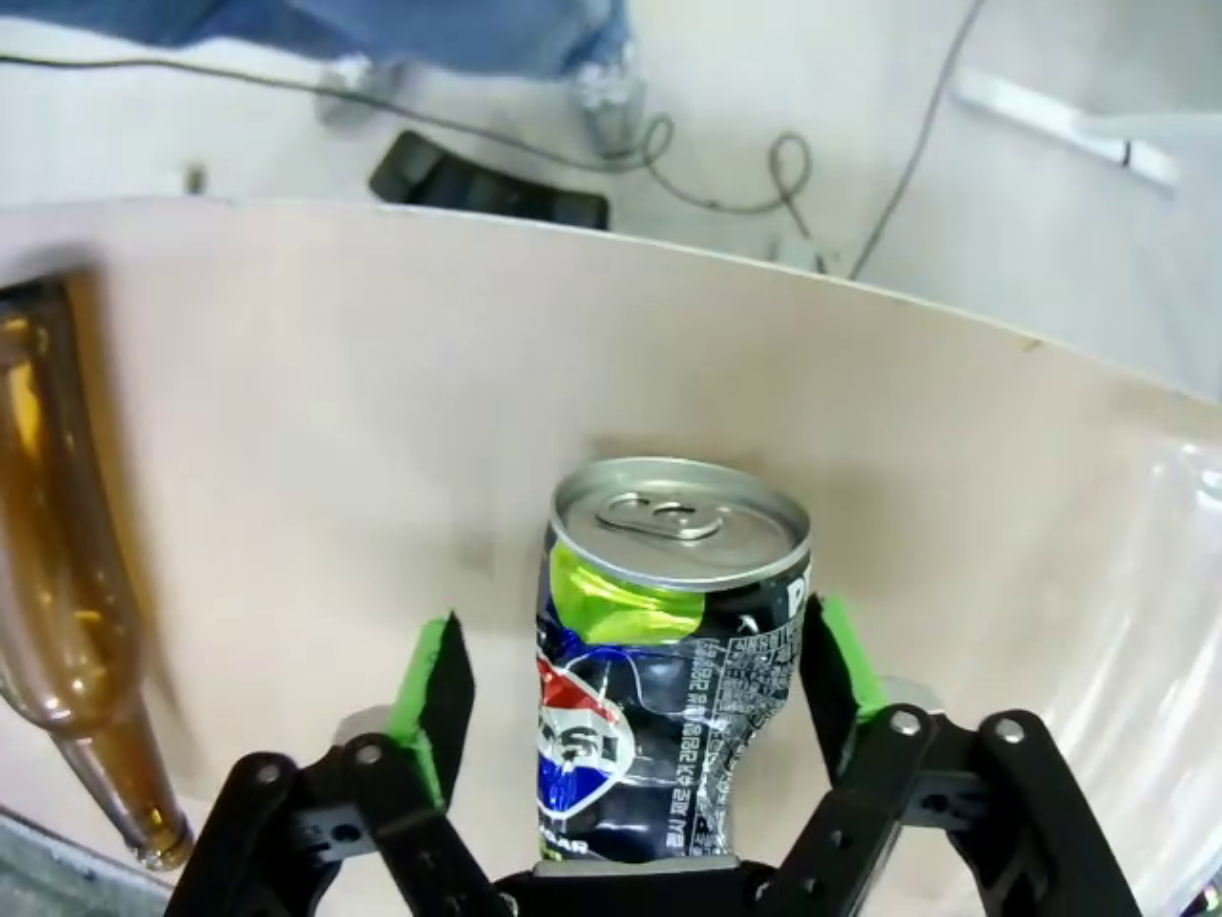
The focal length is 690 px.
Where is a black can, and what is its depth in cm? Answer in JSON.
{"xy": [669, 650], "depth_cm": 10.7}
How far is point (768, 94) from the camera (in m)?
0.842
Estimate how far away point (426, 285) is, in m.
0.117
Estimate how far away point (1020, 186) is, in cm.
89.2
